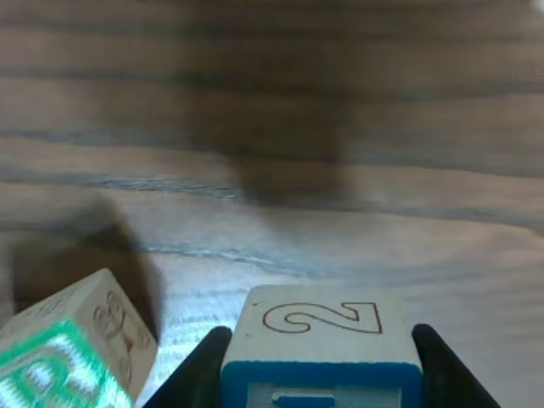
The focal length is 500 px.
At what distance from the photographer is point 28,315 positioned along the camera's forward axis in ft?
0.443

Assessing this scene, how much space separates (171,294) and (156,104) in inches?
2.11

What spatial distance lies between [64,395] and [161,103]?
7.4 centimetres

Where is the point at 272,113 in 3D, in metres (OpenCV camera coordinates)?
(0.000, -0.025, 0.136)

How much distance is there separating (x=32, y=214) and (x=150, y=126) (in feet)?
0.131

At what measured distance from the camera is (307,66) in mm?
134

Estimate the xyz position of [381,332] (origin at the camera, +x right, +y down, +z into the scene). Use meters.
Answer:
(0.018, 0.021, 0.081)

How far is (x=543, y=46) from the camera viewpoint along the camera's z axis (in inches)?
5.31

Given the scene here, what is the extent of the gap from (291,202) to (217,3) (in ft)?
0.187

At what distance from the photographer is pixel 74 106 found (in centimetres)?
13.3

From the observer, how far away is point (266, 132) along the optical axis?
0.137 meters

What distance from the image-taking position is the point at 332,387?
0.074 m

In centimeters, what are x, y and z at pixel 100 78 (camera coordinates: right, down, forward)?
(-4.5, -3.3, 13.2)

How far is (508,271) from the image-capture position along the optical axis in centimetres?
15.0

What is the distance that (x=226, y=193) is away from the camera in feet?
0.460

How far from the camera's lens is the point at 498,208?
0.476ft

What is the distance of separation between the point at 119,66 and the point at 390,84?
73mm

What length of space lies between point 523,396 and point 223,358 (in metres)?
0.125
